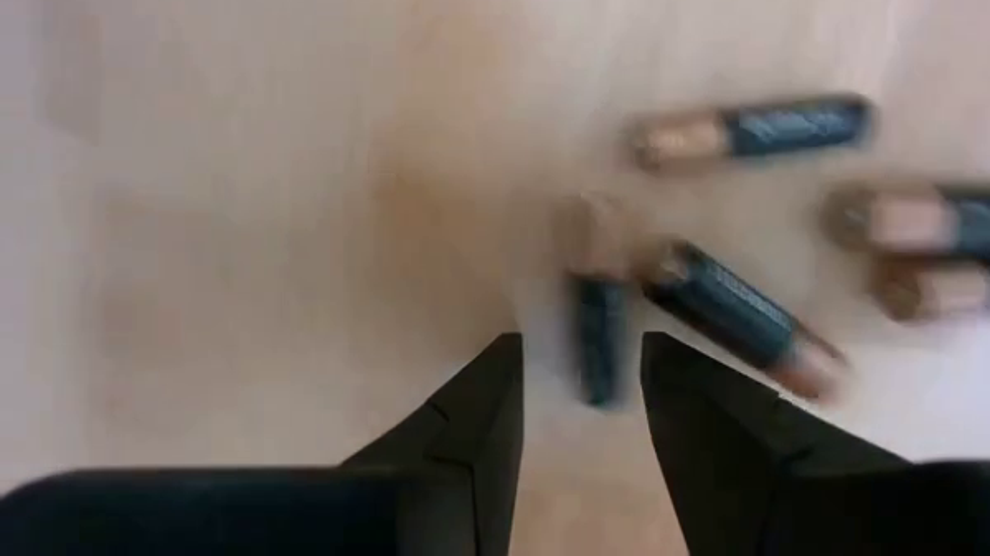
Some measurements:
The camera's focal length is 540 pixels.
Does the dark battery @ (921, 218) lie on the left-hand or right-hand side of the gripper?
Right.

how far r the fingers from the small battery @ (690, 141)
46 millimeters.

